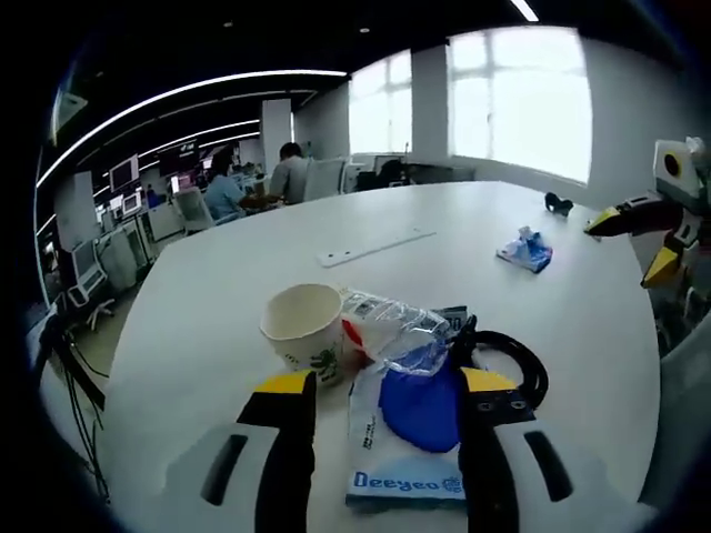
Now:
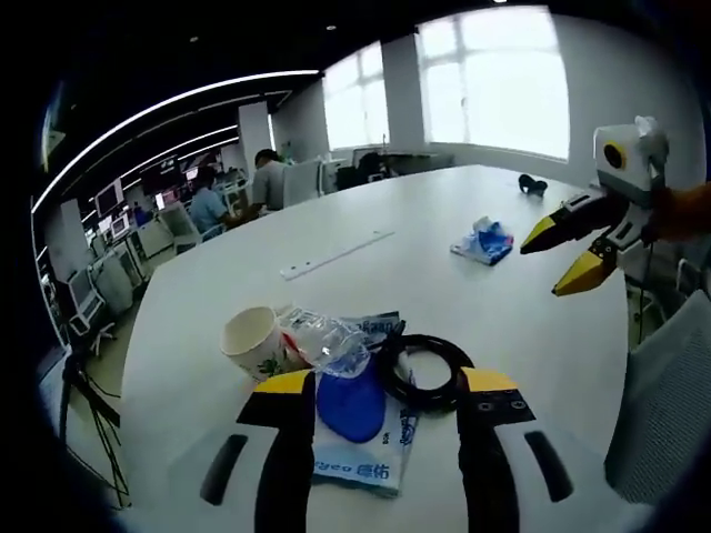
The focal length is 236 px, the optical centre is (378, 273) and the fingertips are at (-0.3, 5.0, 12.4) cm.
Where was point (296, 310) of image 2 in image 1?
[356, 294]
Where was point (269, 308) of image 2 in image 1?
[331, 287]
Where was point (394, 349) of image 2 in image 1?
[469, 345]
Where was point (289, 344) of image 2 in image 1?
[348, 333]
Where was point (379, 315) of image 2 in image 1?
[444, 310]
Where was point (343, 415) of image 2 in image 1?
[418, 421]
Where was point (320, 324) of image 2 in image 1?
[396, 311]
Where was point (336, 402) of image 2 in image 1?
[406, 405]
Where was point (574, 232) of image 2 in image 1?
[634, 227]
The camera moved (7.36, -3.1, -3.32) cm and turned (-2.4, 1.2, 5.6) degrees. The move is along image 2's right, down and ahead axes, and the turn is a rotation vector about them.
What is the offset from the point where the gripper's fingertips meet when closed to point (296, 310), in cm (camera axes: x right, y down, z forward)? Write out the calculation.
Same point in image 1: (356, 294)
Lens distortion: too large to triangulate
Depth by eye ≈ 27.5 cm
Right of the camera ≈ -10.2 cm
Down from the camera ≈ 4.5 cm
From the fingertips = (right, down, depth) - fingertips = (-10.2, 4.5, 27.5) - (-0.3, 5.0, 12.4) = (-9.9, -0.5, 15.1) cm
Between the fingers? no
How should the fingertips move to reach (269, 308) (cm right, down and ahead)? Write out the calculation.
Same point in image 1: (331, 287)
Lens distortion: too large to triangulate
Depth by eye ≈ 24.2 cm
Right of the camera ≈ -12.3 cm
Down from the camera ≈ 3.8 cm
From the fingertips = (right, down, depth) - fingertips = (-12.3, 3.8, 24.2) - (-0.3, 5.0, 12.4) = (-12.0, -1.2, 11.8) cm
Between the fingers? no
